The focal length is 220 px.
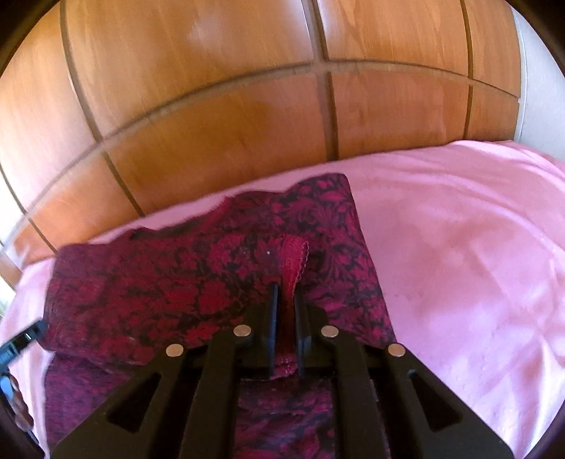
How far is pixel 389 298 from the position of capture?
5.93 inches

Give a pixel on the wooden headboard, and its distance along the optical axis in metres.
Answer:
[218, 134], 0.295 metres

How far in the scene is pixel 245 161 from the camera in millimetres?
335

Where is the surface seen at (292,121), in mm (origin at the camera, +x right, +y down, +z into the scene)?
(18, -180, 311)

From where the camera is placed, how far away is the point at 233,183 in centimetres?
35.4

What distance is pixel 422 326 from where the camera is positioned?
0.124m

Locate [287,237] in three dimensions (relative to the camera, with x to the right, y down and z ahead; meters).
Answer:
(0.004, 0.001, 0.130)

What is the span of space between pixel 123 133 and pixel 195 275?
284 millimetres

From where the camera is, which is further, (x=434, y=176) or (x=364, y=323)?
(x=434, y=176)

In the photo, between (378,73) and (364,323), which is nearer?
(364,323)

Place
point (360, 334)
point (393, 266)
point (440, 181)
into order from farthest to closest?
point (440, 181)
point (393, 266)
point (360, 334)

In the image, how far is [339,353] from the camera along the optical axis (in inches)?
2.44

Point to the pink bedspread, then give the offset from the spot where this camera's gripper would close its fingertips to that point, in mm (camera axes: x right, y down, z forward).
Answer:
(459, 248), offset (173, -24, 30)

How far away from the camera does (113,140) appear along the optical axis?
0.802 feet

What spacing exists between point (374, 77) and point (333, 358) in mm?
405

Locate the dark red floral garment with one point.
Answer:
[197,282]

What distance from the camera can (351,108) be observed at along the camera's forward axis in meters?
0.312

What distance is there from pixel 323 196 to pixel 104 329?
19.2 centimetres

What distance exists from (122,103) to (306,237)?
327 mm

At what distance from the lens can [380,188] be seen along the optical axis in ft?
0.853
